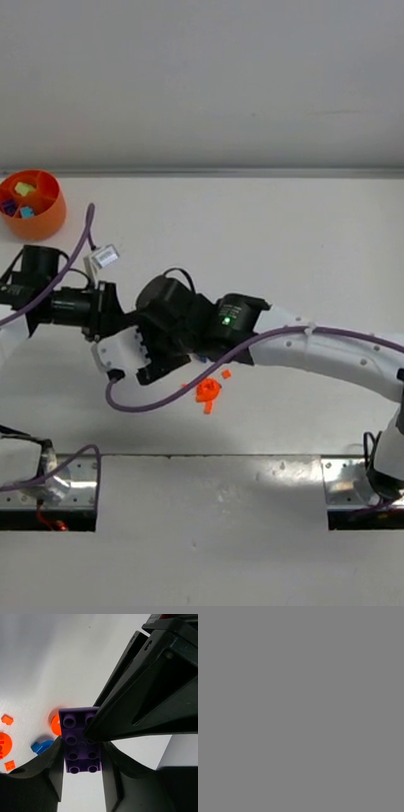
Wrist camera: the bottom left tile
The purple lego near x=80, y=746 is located 19 mm from the end effector's fingertips.
